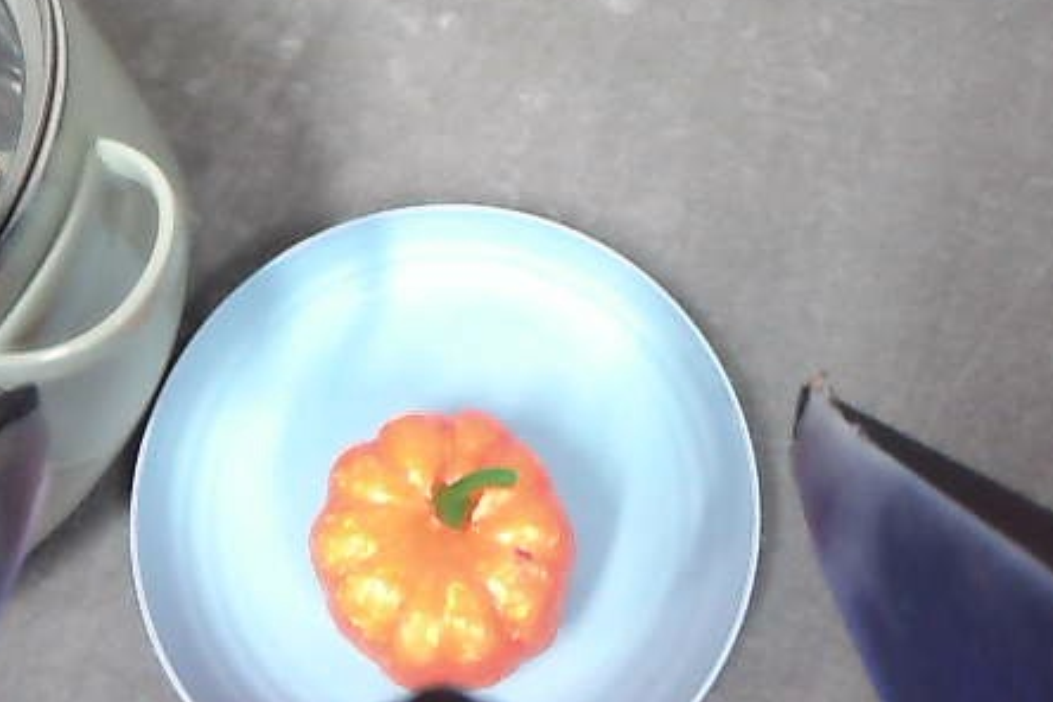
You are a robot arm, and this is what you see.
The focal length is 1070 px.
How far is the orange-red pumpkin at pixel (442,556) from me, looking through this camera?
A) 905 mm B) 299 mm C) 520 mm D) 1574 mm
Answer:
B
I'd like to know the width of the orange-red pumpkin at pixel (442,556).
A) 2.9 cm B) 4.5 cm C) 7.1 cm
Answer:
C
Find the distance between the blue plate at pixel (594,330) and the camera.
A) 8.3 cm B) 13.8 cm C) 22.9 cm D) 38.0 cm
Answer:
D
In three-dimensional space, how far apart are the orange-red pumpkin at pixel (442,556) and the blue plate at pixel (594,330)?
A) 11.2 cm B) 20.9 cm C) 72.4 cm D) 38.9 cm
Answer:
A
